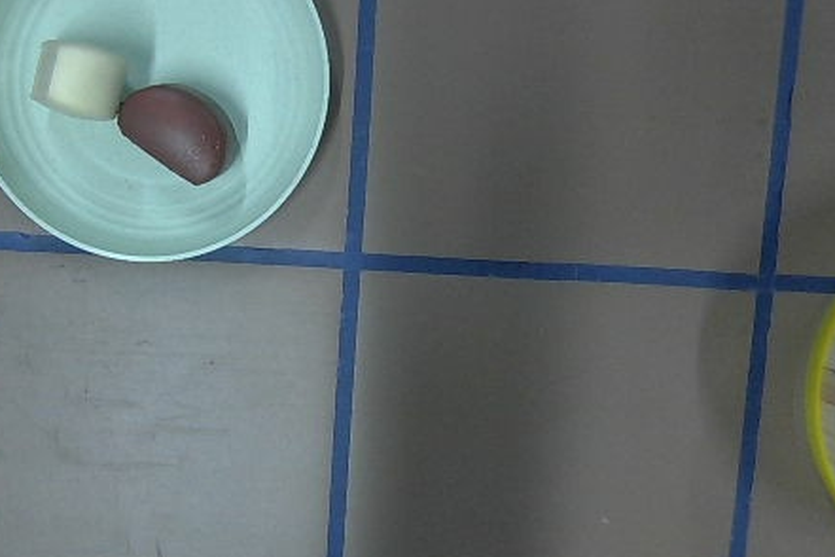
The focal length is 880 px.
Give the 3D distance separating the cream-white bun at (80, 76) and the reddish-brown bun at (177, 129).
~5.5cm
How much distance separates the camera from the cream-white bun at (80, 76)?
~44.6cm
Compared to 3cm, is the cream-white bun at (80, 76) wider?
yes
